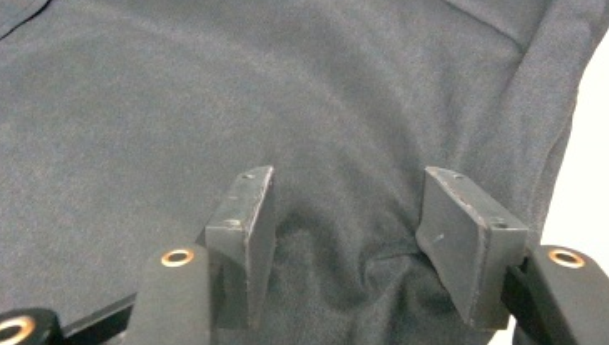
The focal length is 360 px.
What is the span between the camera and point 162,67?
6.02 inches

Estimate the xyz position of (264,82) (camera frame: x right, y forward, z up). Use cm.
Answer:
(-1.6, 14.4, 3.6)

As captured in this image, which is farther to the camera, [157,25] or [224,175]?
[157,25]

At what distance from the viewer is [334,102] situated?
0.451 feet

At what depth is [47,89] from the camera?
15.2 cm

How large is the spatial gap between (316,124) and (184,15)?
0.086 metres

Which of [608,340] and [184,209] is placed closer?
[608,340]

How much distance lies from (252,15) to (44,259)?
0.403 ft

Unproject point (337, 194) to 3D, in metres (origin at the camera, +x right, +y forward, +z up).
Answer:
(0.011, 0.117, -0.007)

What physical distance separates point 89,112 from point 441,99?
13.8cm

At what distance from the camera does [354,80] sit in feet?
0.464

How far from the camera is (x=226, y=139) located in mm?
133

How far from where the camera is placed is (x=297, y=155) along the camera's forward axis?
0.413ft

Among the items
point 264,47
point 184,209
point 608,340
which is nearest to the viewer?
point 608,340

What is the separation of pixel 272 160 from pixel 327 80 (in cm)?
4.1

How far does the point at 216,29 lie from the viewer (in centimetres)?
16.1

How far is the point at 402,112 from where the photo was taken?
0.134m

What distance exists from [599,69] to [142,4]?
0.209 metres

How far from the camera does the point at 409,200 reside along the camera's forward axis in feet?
0.379

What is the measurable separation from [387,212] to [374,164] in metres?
0.018

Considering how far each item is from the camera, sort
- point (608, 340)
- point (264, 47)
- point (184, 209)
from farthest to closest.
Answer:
point (264, 47), point (184, 209), point (608, 340)

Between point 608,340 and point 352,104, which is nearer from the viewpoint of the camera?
point 608,340

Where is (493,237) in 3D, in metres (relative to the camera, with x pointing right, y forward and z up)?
(0.036, 0.068, -0.012)
